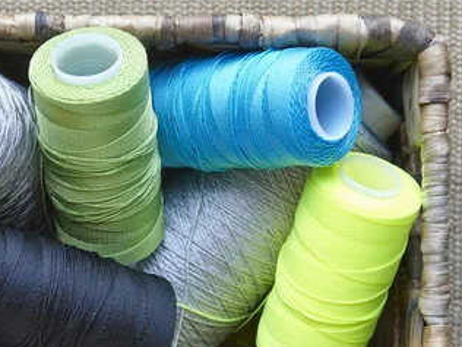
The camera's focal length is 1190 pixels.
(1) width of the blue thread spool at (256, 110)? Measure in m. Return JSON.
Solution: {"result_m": 0.052}
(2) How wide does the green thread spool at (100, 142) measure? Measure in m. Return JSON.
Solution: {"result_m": 0.050}
